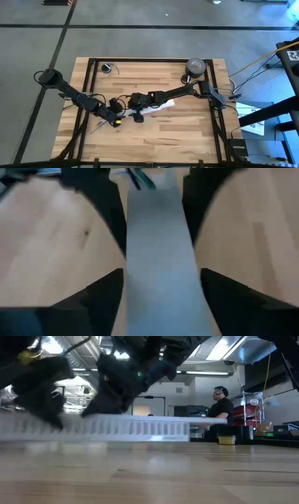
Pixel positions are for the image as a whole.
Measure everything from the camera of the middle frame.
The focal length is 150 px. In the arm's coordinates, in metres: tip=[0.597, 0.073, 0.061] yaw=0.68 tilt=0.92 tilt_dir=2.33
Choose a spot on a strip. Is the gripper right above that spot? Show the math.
Strip: pixel (156, 262)
Where the gripper would land: (164, 278)
Gap right in the image ~ -0.005 m
Gap up in the image ~ 0.010 m
Image right, in the arm's axes = (cos(yaw), sin(yaw)) = (cos(0.68), sin(0.68)) = (0.778, 0.629)
Image up, in the arm's axes = (-sin(yaw), cos(yaw)) = (-0.629, 0.778)
Move = gap right * image right + gap up * image up = -0.005 * (0.778, 0.629) + 0.010 * (-0.629, 0.778) = (-0.010, 0.005) m
Goal = tip + move = (0.597, 0.073) + (-0.010, 0.005) = (0.587, 0.078) m
Distance to move = sqrt((-0.010)**2 + 0.005**2) = 0.011 m
Lined up (within 0.02 m)? 0.011 < 0.02, so yes
